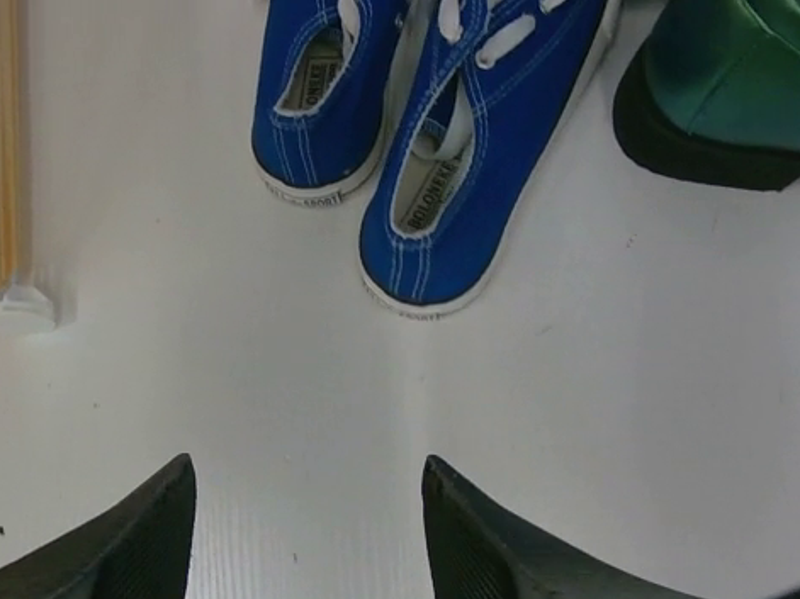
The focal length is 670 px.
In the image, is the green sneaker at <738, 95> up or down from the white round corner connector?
Up.
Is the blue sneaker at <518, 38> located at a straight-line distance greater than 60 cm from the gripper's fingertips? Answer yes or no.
No.
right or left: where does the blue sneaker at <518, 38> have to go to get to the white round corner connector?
Left.
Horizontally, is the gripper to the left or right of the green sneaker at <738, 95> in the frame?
Left.
